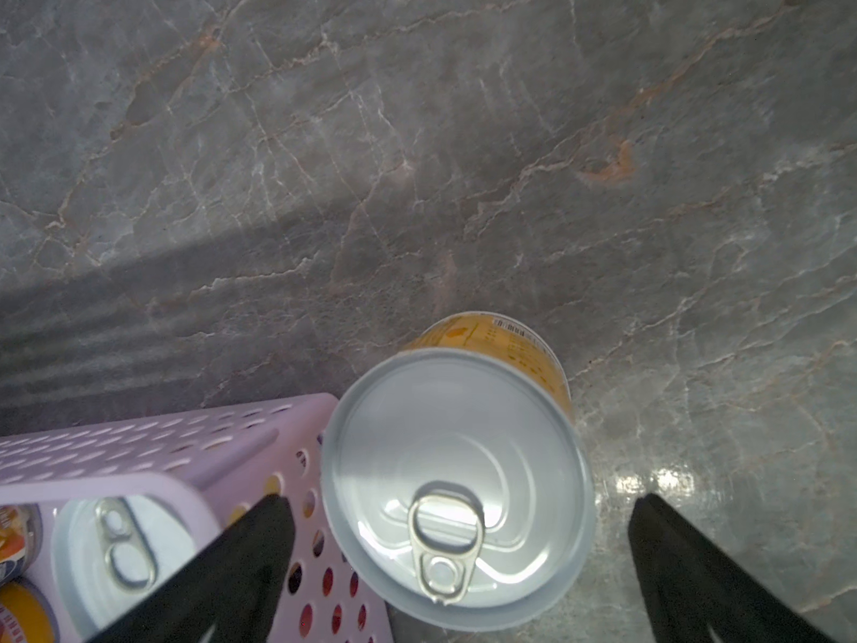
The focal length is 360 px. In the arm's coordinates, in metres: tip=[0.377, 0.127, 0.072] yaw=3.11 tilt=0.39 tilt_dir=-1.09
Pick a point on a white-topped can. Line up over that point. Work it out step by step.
White-topped can: pixel (460, 487)
Where the gripper would land: (460, 513)
Offset right in the image ~ 0.001 m
Offset up in the image ~ 0.007 m
Image right, in the arm's axes = (cos(yaw), sin(yaw)) = (cos(3.11), sin(3.11)) = (-1.000, 0.032)
Image up, in the arm's axes = (-sin(yaw), cos(yaw)) = (-0.032, -1.000)
Move = offset right * image right + offset up * image up = 0.001 * (-1.000, 0.032) + 0.007 * (-0.032, -1.000) = (-0.001, -0.007) m
Target = tip + move = (0.377, 0.127) + (-0.001, -0.007) = (0.376, 0.120) m
Distance to move = sqrt((-0.001)**2 + (-0.007)**2) = 0.007 m
Lined up already (within 0.02 m)? 0.007 < 0.02, so yes
